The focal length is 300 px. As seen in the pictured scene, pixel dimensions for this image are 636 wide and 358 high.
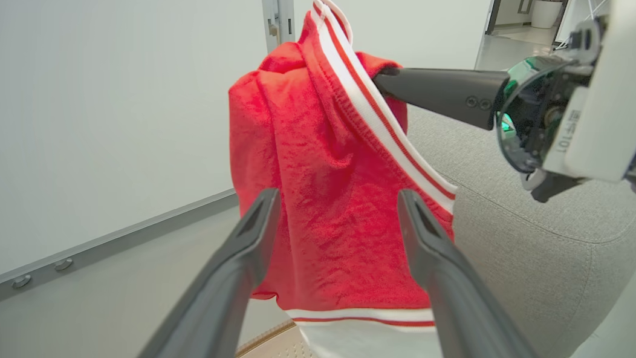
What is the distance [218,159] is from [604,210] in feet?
2.540

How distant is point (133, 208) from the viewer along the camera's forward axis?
2.360ft

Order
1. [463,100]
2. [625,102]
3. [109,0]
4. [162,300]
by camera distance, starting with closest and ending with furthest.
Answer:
[625,102] < [463,100] < [109,0] < [162,300]

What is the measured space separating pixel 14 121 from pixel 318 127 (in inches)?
25.83

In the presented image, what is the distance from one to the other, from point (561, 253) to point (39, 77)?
2.796 feet

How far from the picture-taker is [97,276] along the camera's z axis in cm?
70.1

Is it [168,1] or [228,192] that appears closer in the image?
[168,1]

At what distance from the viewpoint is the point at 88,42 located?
540 mm

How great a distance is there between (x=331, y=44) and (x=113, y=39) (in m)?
0.586

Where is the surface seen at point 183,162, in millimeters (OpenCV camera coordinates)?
(-331, -40, 745)

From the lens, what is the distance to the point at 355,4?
0.822 m

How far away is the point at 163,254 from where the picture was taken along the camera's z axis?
75.7 cm

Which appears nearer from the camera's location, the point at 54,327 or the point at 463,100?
the point at 463,100

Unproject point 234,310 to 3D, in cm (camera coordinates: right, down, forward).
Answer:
(-1.9, 3.0, 6.8)

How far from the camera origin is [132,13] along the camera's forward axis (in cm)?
55.9

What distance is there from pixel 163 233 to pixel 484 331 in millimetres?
889

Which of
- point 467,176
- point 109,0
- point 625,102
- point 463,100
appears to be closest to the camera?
point 625,102

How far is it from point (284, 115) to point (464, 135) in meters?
0.428

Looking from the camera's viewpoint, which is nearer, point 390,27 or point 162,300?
point 162,300

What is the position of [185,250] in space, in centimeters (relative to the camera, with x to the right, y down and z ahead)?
(-33.5, 18.3, 76.5)

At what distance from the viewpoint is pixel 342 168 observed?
0.168m

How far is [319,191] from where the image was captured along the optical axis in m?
0.174

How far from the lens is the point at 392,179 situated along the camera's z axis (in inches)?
6.66
